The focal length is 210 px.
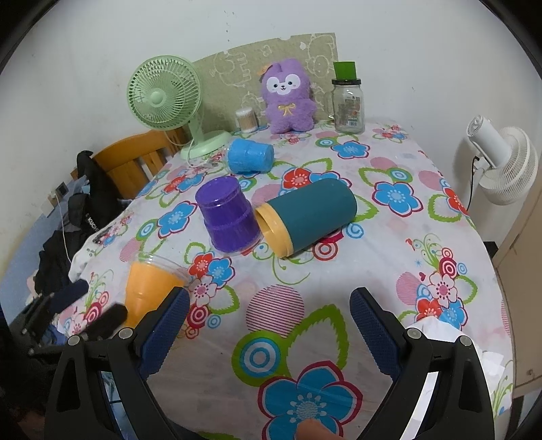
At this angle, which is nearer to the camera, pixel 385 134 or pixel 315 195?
pixel 315 195

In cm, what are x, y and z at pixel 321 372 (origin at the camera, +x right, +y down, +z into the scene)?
(4.4, 11.9, 14.4)

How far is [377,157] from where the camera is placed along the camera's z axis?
35.1cm

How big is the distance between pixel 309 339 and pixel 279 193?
0.749ft

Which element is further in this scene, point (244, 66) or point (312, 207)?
point (244, 66)

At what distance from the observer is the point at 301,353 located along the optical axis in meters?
0.16

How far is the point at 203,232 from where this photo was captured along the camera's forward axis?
0.30 metres

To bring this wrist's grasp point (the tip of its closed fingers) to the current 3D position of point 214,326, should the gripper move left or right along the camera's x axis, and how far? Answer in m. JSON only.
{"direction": "left", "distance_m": 0.058}

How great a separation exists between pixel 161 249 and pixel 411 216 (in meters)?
0.37

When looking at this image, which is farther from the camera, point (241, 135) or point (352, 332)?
point (241, 135)

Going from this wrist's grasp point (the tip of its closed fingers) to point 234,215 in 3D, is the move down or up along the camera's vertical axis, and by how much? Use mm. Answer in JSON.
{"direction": "up", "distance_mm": 55}

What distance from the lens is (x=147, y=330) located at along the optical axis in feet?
0.23

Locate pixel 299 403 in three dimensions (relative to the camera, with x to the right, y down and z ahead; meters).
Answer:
(0.025, 0.141, 0.128)

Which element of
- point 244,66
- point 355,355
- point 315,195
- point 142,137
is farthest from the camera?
point 142,137

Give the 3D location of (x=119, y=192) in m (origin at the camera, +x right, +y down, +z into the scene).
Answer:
(-0.818, -0.217, 0.907)

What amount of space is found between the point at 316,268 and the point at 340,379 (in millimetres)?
119

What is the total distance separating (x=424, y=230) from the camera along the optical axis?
214 mm

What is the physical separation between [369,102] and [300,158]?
0.35 m

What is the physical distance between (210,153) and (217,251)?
381mm

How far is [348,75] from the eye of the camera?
0.35 m

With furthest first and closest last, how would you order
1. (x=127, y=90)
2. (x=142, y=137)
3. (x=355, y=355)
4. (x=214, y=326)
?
(x=142, y=137), (x=127, y=90), (x=214, y=326), (x=355, y=355)

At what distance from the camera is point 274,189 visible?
1.116 ft

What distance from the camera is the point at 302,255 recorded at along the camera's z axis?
237mm

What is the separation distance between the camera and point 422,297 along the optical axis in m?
0.16

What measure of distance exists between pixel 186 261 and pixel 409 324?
0.28 m

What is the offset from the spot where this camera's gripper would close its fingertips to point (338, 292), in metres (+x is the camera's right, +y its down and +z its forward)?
(0.067, 0.024, 0.065)

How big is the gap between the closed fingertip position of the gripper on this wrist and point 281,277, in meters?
0.10
